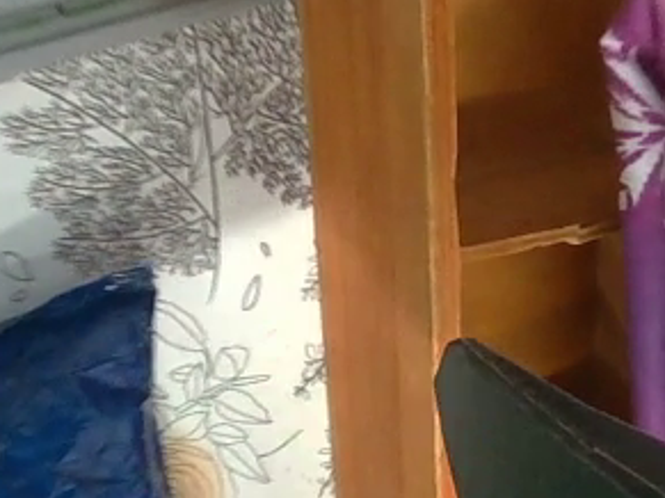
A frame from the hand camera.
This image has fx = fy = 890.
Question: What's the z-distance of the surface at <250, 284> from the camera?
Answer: 21.3 centimetres

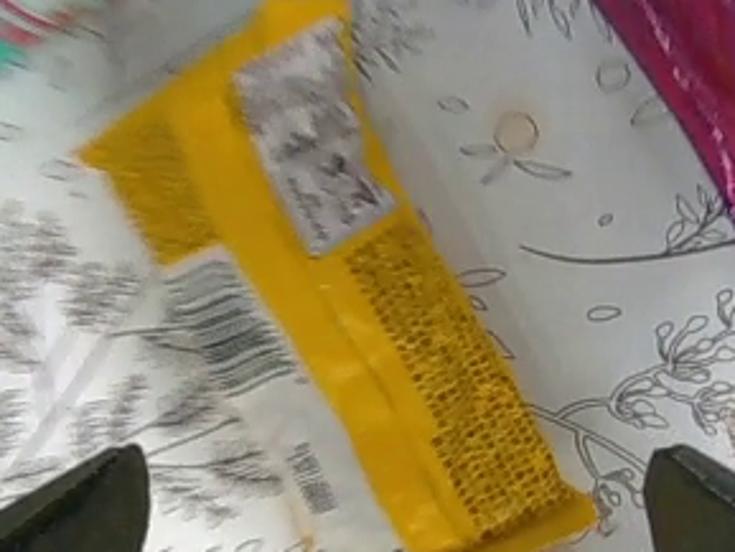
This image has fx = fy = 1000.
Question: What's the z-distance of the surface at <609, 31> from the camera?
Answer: 20.2 centimetres

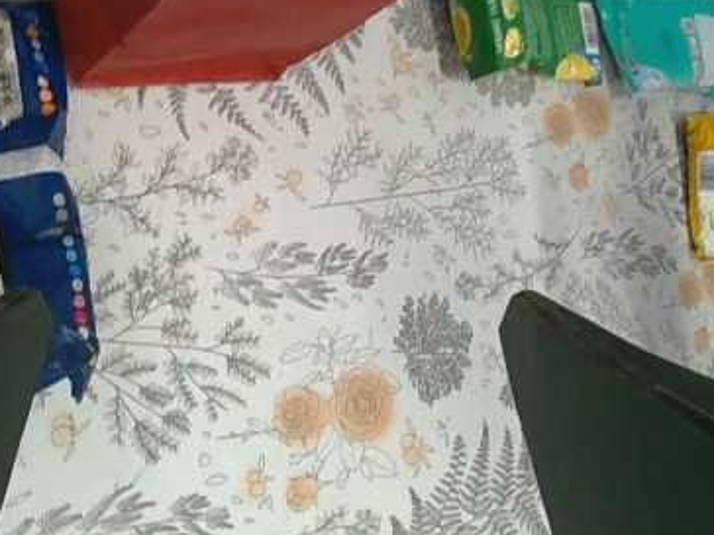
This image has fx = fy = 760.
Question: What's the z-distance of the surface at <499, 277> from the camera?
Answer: 49.0 centimetres

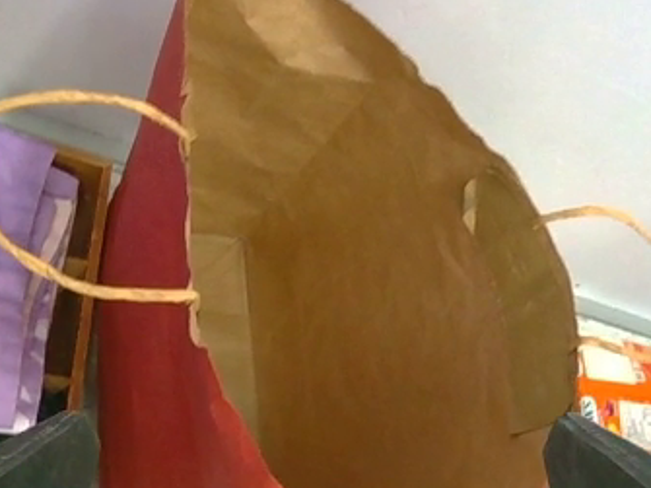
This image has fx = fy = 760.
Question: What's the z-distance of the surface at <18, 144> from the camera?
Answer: 49.9 centimetres

